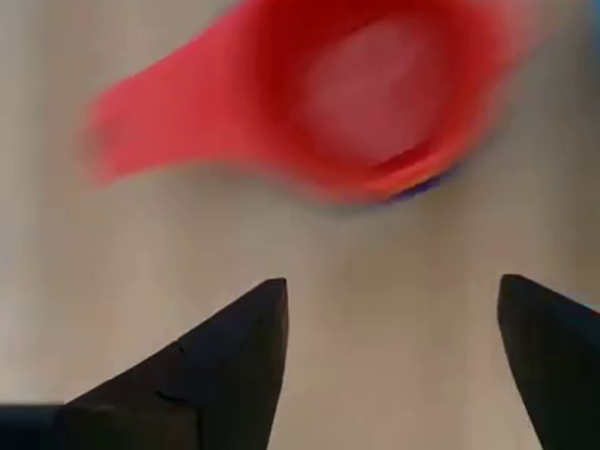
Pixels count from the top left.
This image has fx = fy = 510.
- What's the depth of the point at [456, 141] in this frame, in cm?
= 13.6
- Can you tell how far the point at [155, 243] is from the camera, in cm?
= 22.6
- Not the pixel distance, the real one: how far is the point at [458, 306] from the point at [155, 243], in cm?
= 13.0
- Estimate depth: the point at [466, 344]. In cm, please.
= 19.1
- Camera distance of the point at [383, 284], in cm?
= 20.0
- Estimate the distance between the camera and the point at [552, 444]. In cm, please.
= 8.0
